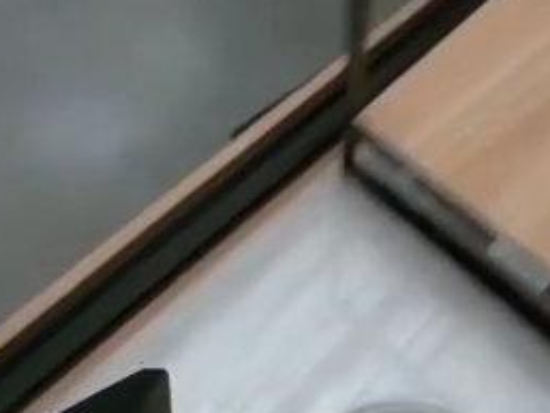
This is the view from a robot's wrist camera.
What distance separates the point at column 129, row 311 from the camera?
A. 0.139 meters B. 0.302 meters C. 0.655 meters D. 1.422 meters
B

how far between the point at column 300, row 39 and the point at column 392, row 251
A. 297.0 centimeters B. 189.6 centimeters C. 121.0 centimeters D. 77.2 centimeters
C

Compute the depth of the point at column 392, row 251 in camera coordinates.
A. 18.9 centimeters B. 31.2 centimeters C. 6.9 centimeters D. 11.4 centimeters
B

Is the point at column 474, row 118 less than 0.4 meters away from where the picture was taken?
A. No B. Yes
B

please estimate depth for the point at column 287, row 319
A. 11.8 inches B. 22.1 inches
A

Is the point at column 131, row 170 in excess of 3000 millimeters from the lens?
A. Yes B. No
B

